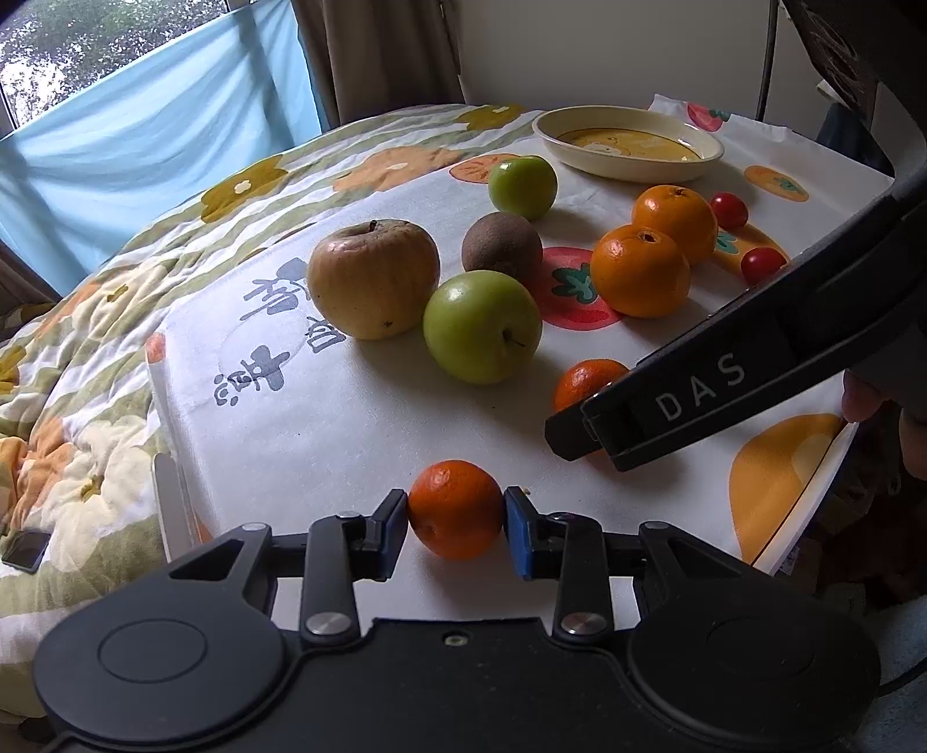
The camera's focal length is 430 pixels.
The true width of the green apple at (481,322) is 5.4 cm.
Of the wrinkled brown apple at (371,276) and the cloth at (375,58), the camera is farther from the cloth.
